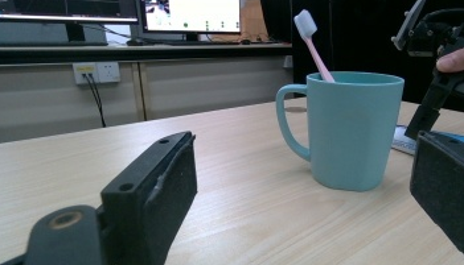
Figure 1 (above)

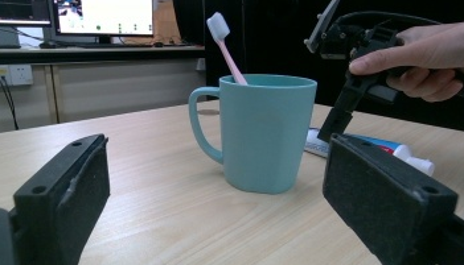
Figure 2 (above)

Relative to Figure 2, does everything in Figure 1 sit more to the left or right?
right
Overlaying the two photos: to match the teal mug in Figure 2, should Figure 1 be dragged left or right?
left
